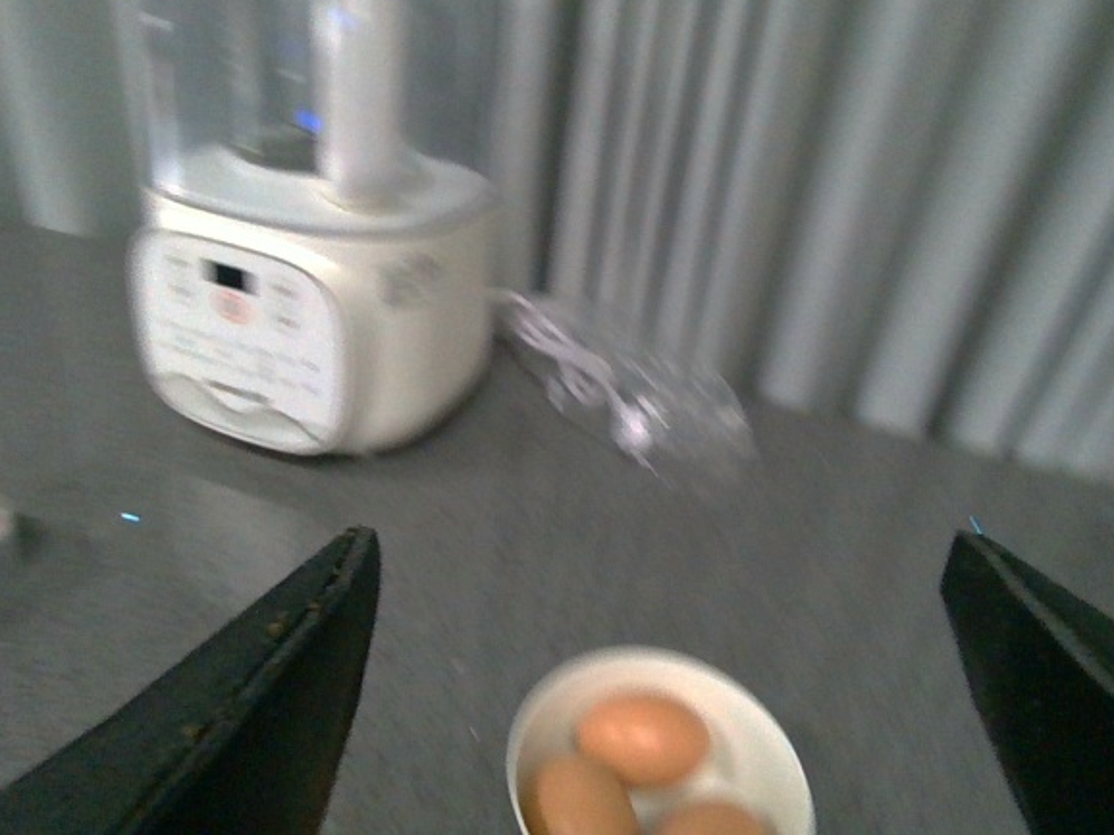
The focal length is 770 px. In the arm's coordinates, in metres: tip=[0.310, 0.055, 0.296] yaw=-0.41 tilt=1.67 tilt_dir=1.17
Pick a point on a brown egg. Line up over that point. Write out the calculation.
Brown egg: pixel (648, 737)
Going straight down, the gripper lands: below the picture
Offset right in the picture ~ 0.035 m
Offset up in the picture ~ 0.146 m
Picture right, in the arm's axes = (cos(yaw), sin(yaw)) = (cos(-0.41), sin(-0.41)) = (0.917, -0.399)
Picture up, in the arm's axes = (-sin(yaw), cos(yaw)) = (0.399, 0.917)
Move = offset right * picture right + offset up * picture up = 0.035 * (0.917, -0.399) + 0.146 * (0.399, 0.917) = (0.090, 0.120) m
Target = tip + move = (0.310, 0.055) + (0.090, 0.120) = (0.400, 0.175) m
Length of the move = sqrt(0.090**2 + 0.120**2) = 0.150 m
Lined up before the move (within 0.02 m)? 0.150 >= 0.02, so no
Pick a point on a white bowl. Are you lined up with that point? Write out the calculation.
White bowl: pixel (750, 768)
Going straight down, the gripper lands: below the picture
Offset right in the picture ~ 0.081 m
Offset up in the picture ~ 0.149 m
Picture right, in the arm's axes = (cos(yaw), sin(yaw)) = (cos(-0.41), sin(-0.41)) = (0.917, -0.399)
Picture up, in the arm's axes = (-sin(yaw), cos(yaw)) = (0.399, 0.917)
Move = offset right * picture right + offset up * picture up = 0.081 * (0.917, -0.399) + 0.149 * (0.399, 0.917) = (0.134, 0.104) m
Target = tip + move = (0.310, 0.055) + (0.134, 0.104) = (0.444, 0.159) m
Length of the move = sqrt(0.134**2 + 0.104**2) = 0.170 m
Lined up (within 0.02 m)? 0.170 >= 0.02, so no
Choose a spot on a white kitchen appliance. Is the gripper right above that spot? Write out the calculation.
White kitchen appliance: pixel (313, 261)
Going straight down, the gripper lands: below the picture
Offset right in the picture ~ -0.162 m
Offset up in the picture ~ 0.348 m
Picture right, in the arm's axes = (cos(yaw), sin(yaw)) = (cos(-0.41), sin(-0.41)) = (0.917, -0.399)
Picture up, in the arm's axes = (-sin(yaw), cos(yaw)) = (0.399, 0.917)
Move = offset right * picture right + offset up * picture up = -0.162 * (0.917, -0.399) + 0.348 * (0.399, 0.917) = (-0.010, 0.384) m
Target = tip + move = (0.310, 0.055) + (-0.010, 0.384) = (0.300, 0.439) m
Length of the move = sqrt((-0.010)**2 + 0.384**2) = 0.384 m
Lined up (within 0.02 m)? 0.384 >= 0.02, so no
